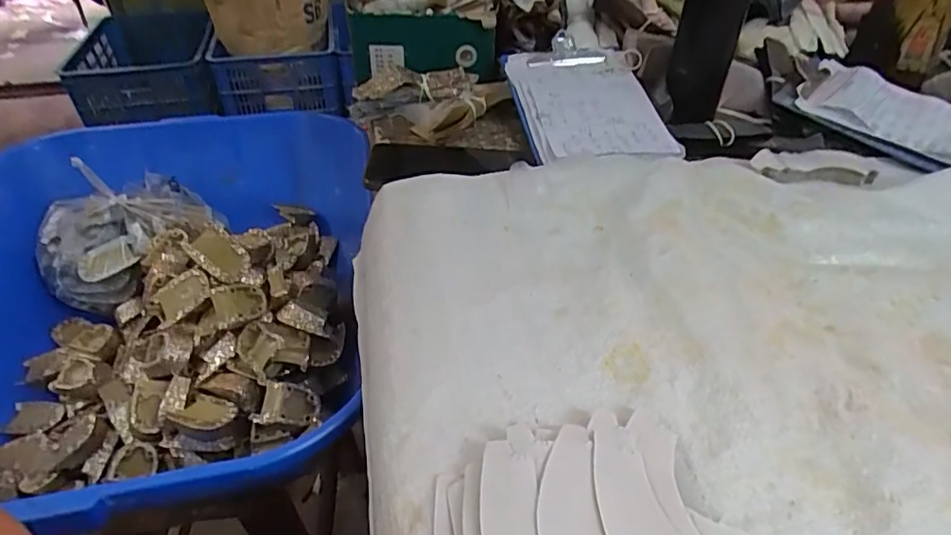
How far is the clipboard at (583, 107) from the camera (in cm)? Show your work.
Opposite edges: (501, 59), (685, 153)
Actual size ≈ 23.0 cm
Size in pixels = √((685 − 501)² + (153 − 59)²) = 207 px
Focal length ≈ 560 px
Depth = focal length × actual size ÷ size in pixels = 560 × 23.0 ÷ 207 = 62.2 cm
